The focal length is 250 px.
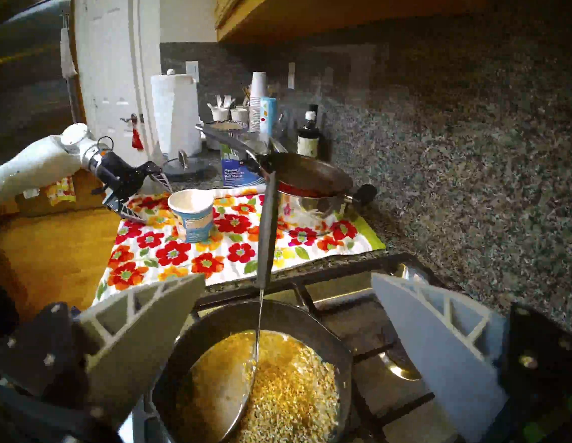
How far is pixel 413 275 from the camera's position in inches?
16.93

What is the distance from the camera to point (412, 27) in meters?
0.416

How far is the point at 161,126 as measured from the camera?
2.780ft

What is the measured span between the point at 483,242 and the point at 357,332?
26.6cm

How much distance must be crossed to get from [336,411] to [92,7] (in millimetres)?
2389

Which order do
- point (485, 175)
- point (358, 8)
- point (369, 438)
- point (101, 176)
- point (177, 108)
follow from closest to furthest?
point (369, 438) < point (485, 175) < point (358, 8) < point (101, 176) < point (177, 108)

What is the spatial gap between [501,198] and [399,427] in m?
0.351

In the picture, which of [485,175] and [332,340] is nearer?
[332,340]

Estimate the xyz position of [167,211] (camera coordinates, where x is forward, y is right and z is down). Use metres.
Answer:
(0.573, -0.284, -0.022)

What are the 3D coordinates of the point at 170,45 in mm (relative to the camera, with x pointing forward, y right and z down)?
(1162, -629, -948)

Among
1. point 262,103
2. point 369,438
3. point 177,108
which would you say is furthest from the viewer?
point 262,103

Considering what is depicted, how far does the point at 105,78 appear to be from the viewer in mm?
1441

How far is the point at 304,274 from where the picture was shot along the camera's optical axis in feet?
1.327

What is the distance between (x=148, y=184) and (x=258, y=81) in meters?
0.671

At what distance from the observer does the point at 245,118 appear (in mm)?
1285

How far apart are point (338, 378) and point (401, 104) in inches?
20.90

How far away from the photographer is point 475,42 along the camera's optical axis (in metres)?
0.308

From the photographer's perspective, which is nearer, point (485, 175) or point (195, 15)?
point (485, 175)

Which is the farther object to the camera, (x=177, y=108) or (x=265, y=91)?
(x=265, y=91)

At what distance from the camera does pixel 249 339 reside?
254 millimetres

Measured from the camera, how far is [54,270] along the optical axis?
1.519 metres

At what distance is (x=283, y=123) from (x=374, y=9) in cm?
79.5

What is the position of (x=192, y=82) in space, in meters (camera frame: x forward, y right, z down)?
(0.793, -0.329, -0.483)
